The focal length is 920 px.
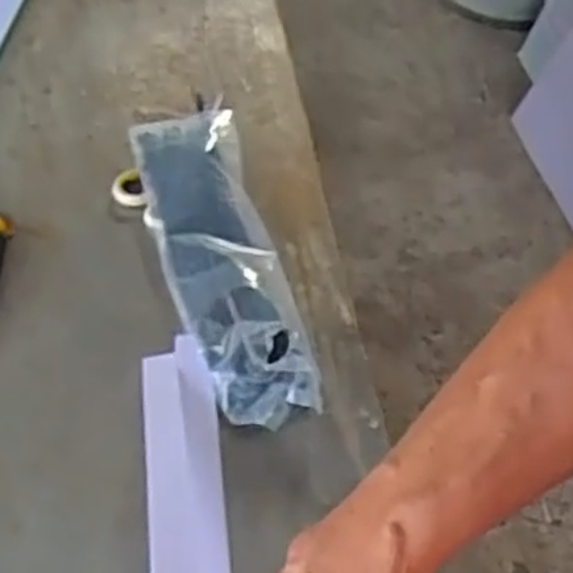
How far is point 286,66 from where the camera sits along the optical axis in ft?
3.181

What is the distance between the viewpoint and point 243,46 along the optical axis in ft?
3.212

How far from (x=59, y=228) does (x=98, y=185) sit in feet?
0.212

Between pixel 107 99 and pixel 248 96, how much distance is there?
143 millimetres

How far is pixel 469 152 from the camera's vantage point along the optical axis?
2.085 meters

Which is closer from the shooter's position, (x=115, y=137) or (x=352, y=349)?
(x=352, y=349)

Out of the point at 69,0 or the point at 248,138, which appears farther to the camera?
the point at 69,0

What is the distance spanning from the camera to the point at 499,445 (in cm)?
40.0

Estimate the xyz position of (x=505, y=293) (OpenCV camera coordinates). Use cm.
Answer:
(41.8, 1.2, 179.0)

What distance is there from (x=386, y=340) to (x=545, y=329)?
1299 mm

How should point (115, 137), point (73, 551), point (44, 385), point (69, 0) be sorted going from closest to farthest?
point (73, 551) → point (44, 385) → point (115, 137) → point (69, 0)

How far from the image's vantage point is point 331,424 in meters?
0.677

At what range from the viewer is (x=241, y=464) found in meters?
0.660

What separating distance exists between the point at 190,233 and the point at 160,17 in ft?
1.177

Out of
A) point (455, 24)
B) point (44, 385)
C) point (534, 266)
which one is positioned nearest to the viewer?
point (44, 385)

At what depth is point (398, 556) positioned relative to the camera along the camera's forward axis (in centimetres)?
39.5

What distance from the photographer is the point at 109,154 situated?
0.863 metres

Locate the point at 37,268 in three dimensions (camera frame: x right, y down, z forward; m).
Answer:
(-0.210, -0.016, 0.762)

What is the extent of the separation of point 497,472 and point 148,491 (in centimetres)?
30.4

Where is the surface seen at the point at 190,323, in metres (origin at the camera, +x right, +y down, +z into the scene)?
(-0.076, 0.029, 0.717)

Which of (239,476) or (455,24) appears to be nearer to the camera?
(239,476)

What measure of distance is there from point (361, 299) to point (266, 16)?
83.1 centimetres

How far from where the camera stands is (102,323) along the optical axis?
0.731 meters
